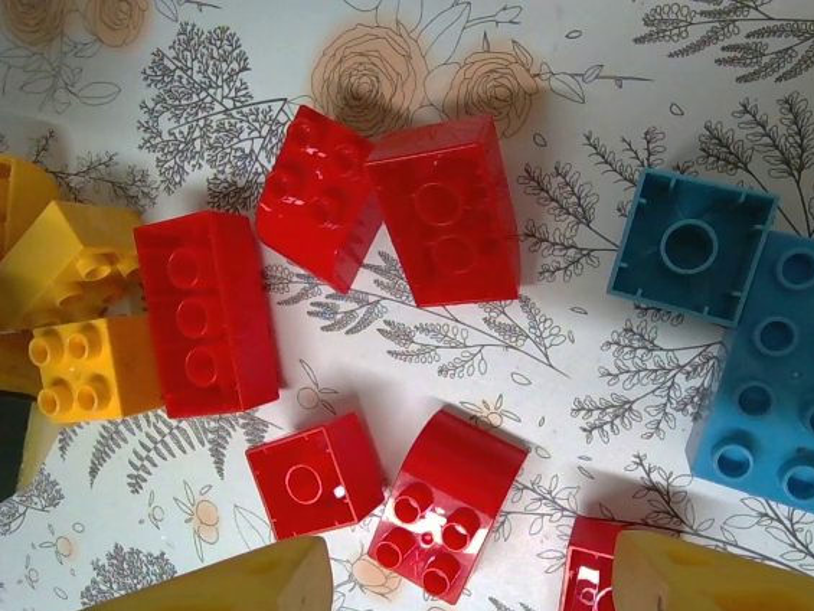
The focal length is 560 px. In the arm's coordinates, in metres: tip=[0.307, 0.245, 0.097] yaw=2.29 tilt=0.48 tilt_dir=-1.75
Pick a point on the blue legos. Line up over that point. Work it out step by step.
Blue legos: at (793, 362)
Where the gripper would land: (552, 442)
Offset right in the picture ≈ 0.060 m
Offset up in the picture ≈ 0.028 m
Picture right, in the arm's axes = (cos(yaw), sin(yaw)) = (cos(2.29), sin(2.29)) = (-0.659, 0.752)
Picture up, in the arm's axes = (-sin(yaw), cos(yaw)) = (-0.752, -0.659)
Move = offset right × picture right + offset up × picture up = 0.060 × (-0.659, 0.752) + 0.028 × (-0.752, -0.659) = (-0.061, 0.027) m
Goal = tip + move = (0.307, 0.245) + (-0.061, 0.027) = (0.246, 0.272) m
Length of the move = √((-0.061)² + 0.027²) = 0.067 m
Lined up to begin with (within 0.02 m)? 0.067 ≥ 0.02, so no
